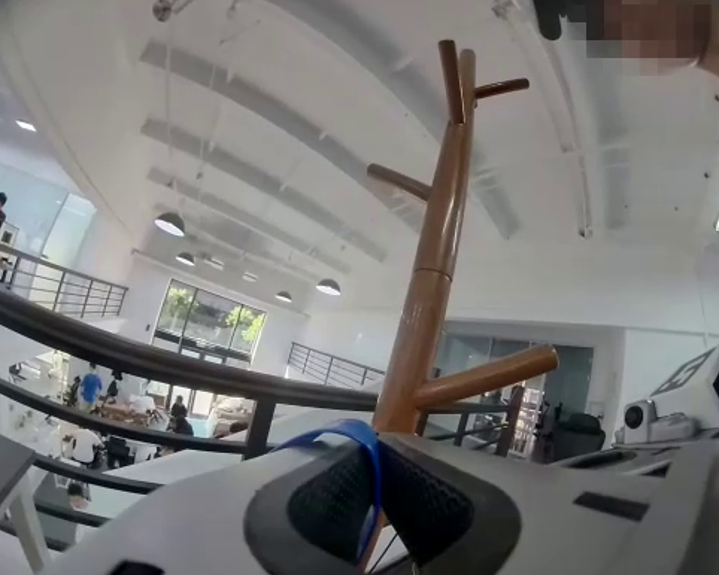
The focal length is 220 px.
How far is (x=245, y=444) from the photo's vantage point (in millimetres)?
517

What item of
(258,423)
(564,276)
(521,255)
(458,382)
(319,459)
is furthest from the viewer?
(521,255)

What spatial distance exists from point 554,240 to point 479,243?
1.25 metres

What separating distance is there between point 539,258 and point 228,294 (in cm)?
735.0

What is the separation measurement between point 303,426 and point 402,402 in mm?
2385

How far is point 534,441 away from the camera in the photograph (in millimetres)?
3118

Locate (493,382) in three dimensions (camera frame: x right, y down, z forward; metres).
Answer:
(0.079, 0.054, 0.111)

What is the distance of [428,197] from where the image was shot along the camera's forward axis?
190 mm

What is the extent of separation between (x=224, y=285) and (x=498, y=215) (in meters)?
6.63

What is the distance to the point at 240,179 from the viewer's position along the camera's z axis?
3700 mm

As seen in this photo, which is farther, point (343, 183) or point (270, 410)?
point (343, 183)

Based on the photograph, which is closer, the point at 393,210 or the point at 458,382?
the point at 458,382

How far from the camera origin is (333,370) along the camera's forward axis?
18.001ft

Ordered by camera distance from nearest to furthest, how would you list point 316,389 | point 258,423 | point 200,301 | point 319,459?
point 319,459
point 258,423
point 316,389
point 200,301

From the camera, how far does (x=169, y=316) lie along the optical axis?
16.996ft

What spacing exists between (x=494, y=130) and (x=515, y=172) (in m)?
0.62

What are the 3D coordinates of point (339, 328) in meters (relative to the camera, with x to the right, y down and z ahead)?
(-0.548, 1.090, 5.925)

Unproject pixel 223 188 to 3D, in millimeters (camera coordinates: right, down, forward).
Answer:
(-2696, -2032, 4050)

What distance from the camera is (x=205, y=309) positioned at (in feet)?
18.91

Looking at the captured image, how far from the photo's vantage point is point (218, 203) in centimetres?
433.9

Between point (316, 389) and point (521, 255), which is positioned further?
point (521, 255)

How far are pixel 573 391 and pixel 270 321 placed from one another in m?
7.70

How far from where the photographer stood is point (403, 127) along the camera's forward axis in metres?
2.41
